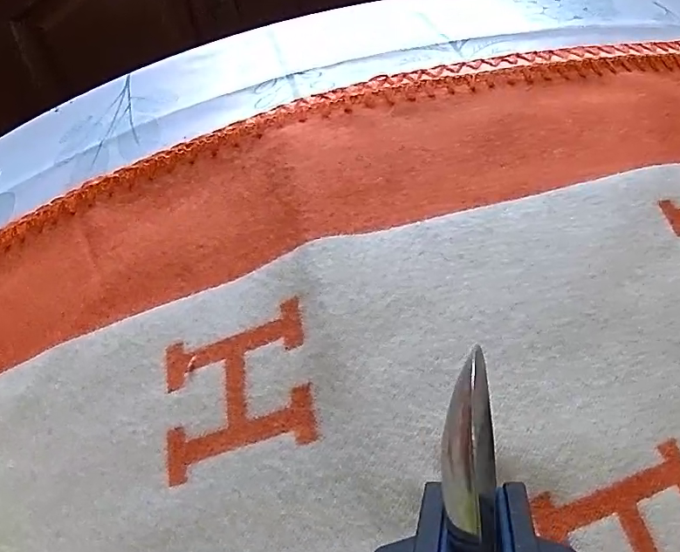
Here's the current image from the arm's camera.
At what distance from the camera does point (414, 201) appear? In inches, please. Roughly 7.3 inches from the viewpoint.
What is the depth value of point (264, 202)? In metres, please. About 0.195 metres from the camera.
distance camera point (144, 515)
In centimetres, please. 13.2 centimetres or so.
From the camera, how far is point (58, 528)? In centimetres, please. Its depth is about 13.4 centimetres.
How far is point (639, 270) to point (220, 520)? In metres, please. It comes to 0.146 metres.
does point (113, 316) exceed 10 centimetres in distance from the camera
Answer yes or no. Yes.
